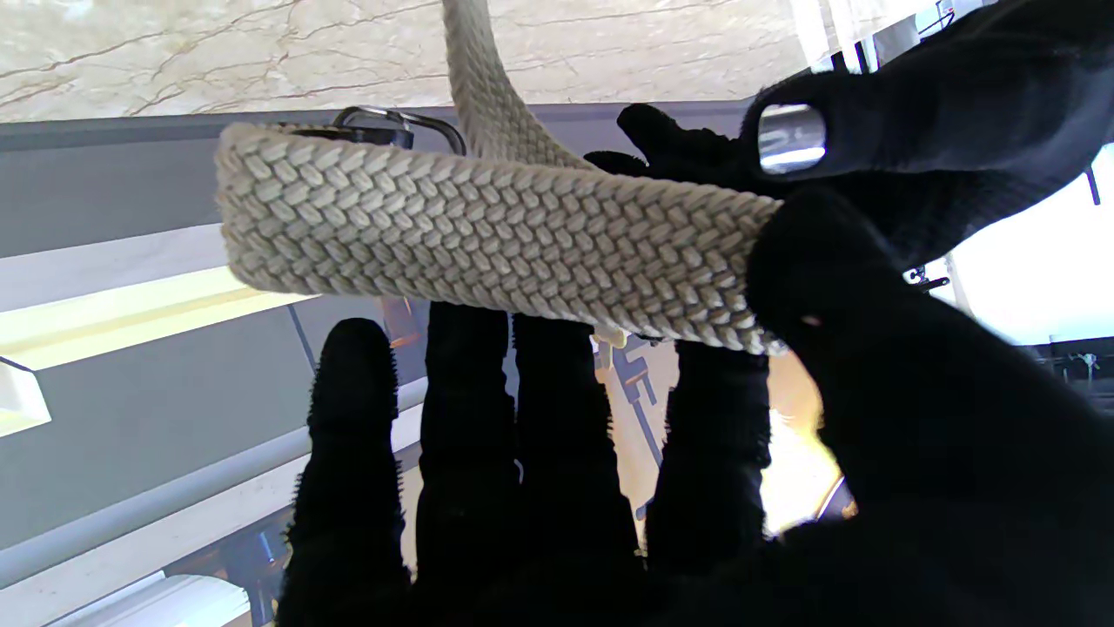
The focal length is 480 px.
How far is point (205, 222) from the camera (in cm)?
33.1
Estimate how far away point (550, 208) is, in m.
0.10
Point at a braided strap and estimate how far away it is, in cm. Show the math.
Location: (593, 246)
Endpoints: (488, 307), (507, 162)
Apparent span = sqrt((507 - 488)**2 + (307 - 162)**2) = 146 px
True span ~ 3.0 cm
Distance = focal length * true span / apparent span = 480 * 3.0 / 146 = 9.9 cm
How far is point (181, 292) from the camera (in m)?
0.31
